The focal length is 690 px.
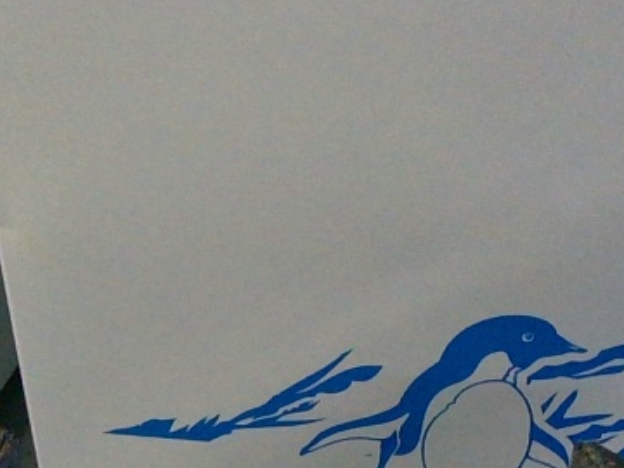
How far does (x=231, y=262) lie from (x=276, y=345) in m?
0.04

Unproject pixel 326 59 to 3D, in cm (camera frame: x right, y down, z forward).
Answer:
(0.4, -5.2, 21.7)

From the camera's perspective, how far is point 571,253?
243mm

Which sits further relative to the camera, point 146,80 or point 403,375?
point 403,375

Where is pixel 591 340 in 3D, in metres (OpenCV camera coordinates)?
(0.099, 0.038, 0.256)

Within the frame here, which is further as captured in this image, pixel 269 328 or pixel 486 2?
pixel 269 328

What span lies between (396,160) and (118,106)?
9.1cm

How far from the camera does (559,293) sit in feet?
0.82

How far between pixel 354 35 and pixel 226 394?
0.14 meters

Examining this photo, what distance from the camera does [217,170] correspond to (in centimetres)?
23.2

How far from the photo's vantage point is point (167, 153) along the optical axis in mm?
230

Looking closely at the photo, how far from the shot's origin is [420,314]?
0.25m

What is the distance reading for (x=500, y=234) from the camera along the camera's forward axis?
0.787 feet

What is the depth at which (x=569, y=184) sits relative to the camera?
9.16 inches

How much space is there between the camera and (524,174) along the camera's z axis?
0.23m

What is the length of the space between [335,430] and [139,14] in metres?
0.17

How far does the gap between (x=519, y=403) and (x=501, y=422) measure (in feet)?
0.04

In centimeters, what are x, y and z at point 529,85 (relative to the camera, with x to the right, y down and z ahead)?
(6.4, -4.3, 22.0)

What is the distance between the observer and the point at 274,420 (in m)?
0.28

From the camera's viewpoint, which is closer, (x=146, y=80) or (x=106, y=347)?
(x=146, y=80)

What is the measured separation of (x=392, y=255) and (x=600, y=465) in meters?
0.15
